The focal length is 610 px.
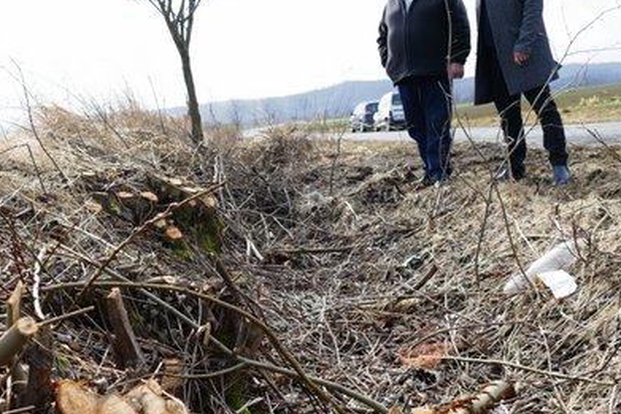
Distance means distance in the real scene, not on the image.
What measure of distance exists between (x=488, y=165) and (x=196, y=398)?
4.65 metres

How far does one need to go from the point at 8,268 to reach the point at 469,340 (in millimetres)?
2008

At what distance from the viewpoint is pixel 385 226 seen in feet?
15.7

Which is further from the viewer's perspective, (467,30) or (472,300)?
(467,30)

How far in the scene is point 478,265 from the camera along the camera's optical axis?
11.8 ft

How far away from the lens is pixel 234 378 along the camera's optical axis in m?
2.12

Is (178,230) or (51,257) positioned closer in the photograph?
(51,257)

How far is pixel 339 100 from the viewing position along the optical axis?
8.50 m

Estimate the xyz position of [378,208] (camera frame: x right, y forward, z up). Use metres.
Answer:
(0.58, 5.38, -0.01)

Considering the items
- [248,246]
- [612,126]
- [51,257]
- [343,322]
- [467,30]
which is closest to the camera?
[51,257]

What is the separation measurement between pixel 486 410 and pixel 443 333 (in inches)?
32.8

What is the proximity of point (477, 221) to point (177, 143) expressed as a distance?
2.83m

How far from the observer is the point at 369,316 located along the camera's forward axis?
3199 millimetres

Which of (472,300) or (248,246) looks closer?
(472,300)

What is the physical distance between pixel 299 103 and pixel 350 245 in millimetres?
4428

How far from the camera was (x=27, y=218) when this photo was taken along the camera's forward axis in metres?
3.06

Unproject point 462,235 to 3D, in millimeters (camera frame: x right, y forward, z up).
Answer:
(990, 4117, -188)

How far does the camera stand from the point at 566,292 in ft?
9.65

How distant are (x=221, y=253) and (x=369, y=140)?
10016 millimetres

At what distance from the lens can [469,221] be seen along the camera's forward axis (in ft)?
14.1

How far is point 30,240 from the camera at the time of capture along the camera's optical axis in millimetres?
2657

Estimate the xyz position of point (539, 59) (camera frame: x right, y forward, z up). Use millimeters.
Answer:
(1658, 4647, 1078)

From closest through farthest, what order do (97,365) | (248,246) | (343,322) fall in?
(97,365), (343,322), (248,246)
